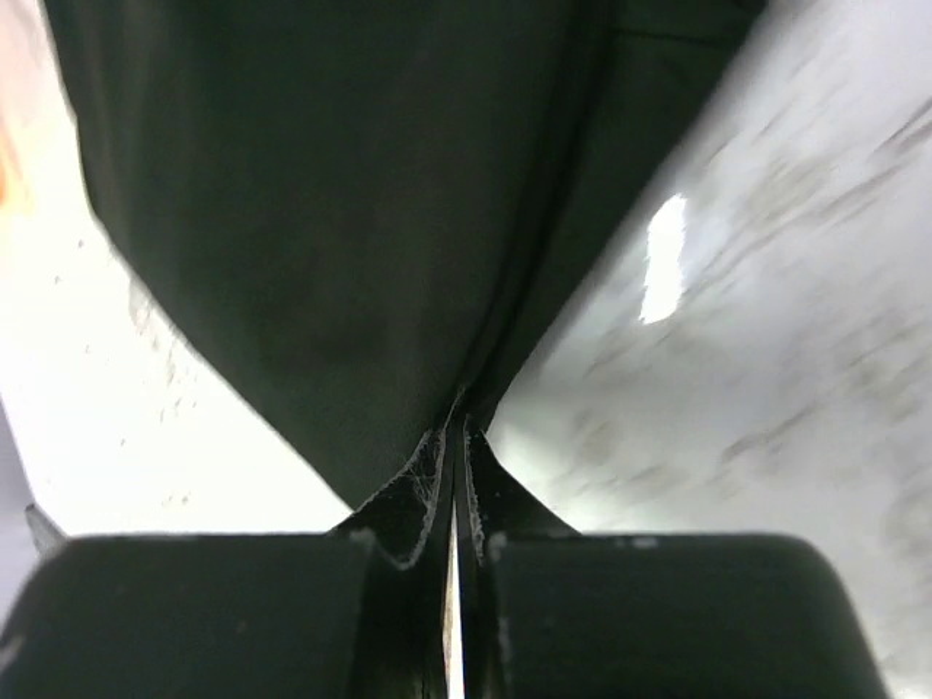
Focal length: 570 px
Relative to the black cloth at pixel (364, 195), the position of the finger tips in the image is lower.
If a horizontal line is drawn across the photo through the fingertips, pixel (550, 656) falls below it.
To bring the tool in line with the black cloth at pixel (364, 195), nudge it left.
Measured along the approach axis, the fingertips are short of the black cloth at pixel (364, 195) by 5 centimetres.
